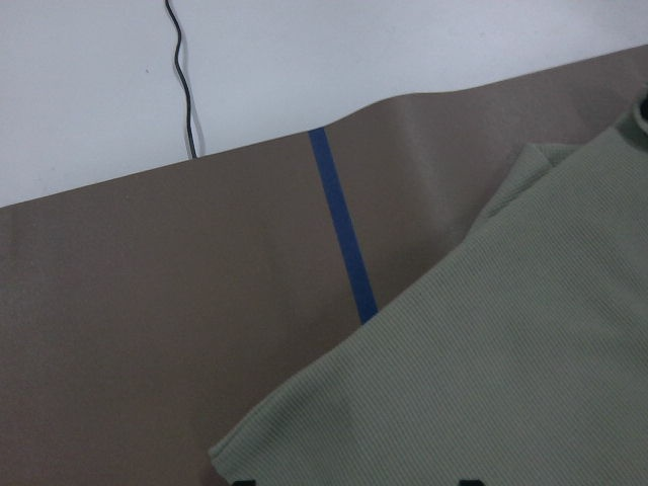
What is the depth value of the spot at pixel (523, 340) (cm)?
21.2 cm.

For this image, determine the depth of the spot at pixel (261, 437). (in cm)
20.1 cm.

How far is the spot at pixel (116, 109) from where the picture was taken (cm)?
30.8 cm.

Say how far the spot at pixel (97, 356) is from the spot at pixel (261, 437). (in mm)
94 mm.

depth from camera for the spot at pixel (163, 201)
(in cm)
25.5 cm.

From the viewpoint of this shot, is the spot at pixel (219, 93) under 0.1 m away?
Nope.

